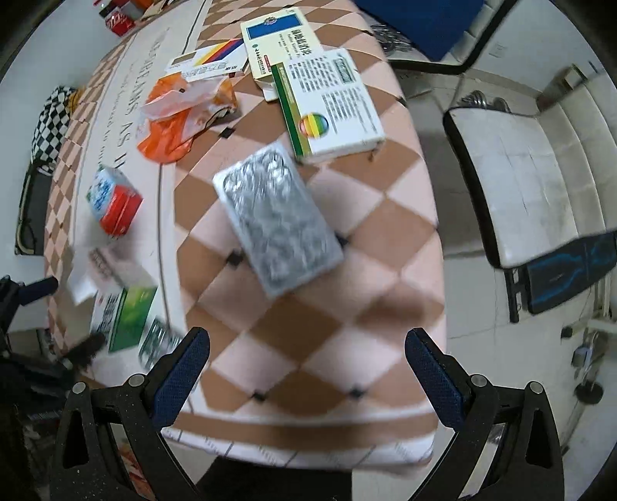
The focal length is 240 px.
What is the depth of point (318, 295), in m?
0.18
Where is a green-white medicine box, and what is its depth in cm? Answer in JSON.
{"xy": [332, 112], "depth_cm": 15.2}
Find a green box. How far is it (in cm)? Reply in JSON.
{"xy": [127, 320], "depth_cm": 17.7}
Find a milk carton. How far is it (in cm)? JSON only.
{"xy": [114, 204], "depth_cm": 18.7}
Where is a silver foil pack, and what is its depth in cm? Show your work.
Pixel: (276, 218)
Opposite edges: (239, 240), (313, 200)
Size in the image = sqrt((313 - 239)^2 + (240 - 200)^2) = 84 px
Physical size ≈ 6.7 cm
Distance from the camera = focal length * physical size / size in the image = 240 * 6.7 / 84 = 19.1 cm
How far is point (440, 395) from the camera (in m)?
0.07
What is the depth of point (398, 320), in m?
0.17
